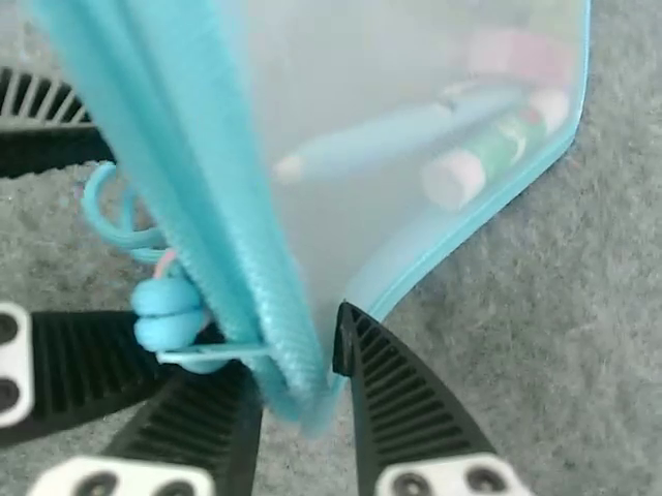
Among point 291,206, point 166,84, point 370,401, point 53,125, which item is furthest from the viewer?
point 291,206

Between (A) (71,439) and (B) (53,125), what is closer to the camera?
(B) (53,125)

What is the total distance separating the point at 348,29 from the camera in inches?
7.66

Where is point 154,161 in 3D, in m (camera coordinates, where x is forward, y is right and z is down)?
(0.082, -0.033, -0.015)

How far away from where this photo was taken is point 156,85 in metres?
0.08

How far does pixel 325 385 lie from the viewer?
12.4cm

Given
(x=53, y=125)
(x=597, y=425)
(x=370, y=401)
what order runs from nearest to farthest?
1. (x=370, y=401)
2. (x=53, y=125)
3. (x=597, y=425)

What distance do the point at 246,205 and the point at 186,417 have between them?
4.3cm

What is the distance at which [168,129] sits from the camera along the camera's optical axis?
0.263 feet

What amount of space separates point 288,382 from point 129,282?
114mm

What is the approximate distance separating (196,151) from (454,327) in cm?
16.1

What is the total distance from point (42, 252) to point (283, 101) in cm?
11.6

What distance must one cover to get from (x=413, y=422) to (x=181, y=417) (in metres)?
0.04

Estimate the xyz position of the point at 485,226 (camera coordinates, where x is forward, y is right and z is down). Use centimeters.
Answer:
(21.8, 6.7, -1.0)

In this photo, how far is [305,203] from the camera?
177mm

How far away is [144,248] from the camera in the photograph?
0.633 ft

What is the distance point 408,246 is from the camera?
190mm

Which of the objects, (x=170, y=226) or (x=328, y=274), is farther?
(x=328, y=274)

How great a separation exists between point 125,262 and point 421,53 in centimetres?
15.5

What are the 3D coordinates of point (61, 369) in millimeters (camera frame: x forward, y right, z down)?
(107, -64, 28)

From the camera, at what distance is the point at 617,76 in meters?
0.24

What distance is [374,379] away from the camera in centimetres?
10.3
